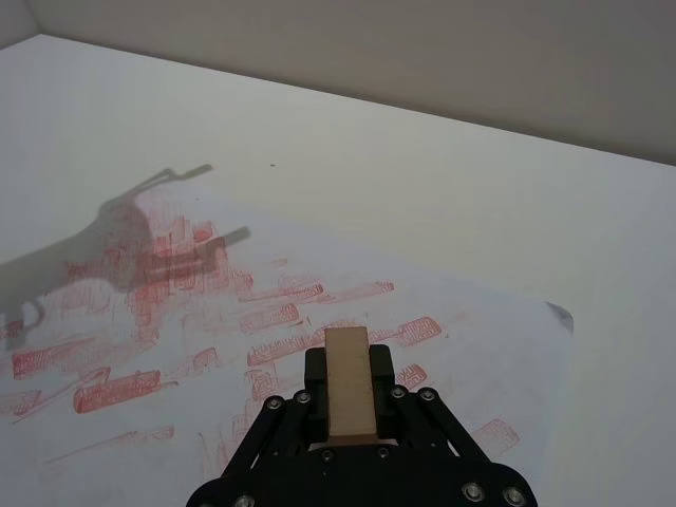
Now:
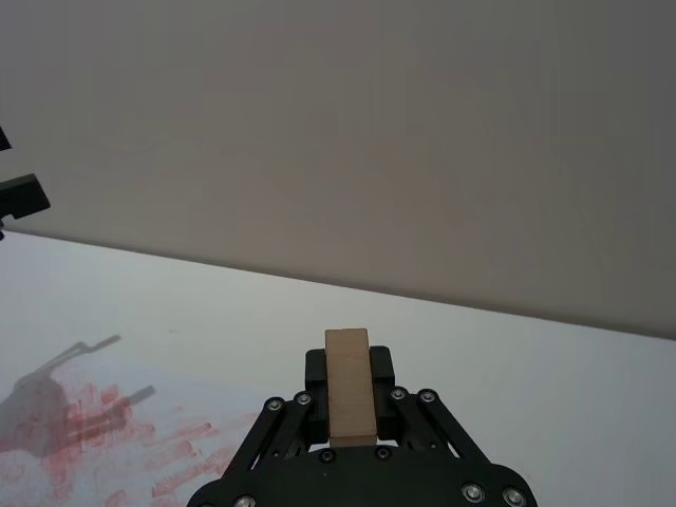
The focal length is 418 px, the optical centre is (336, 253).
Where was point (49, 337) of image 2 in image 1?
[140, 158]
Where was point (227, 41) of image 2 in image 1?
out of view
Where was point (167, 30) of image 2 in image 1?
out of view
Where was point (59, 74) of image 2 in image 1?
out of view
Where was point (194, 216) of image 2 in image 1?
[311, 16]
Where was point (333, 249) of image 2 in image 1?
[505, 73]
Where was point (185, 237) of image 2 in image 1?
[297, 49]
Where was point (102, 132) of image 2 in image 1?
out of view
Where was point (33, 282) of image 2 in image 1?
[126, 97]
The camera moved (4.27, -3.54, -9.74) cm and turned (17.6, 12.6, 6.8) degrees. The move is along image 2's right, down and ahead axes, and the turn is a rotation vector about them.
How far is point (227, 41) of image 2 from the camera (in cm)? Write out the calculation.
Same point in image 1: out of view, so can't triangulate
Depth ≈ 34.6 cm
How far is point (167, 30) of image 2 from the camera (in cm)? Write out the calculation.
Same point in image 1: out of view, so can't triangulate
Depth ≈ 35.8 cm
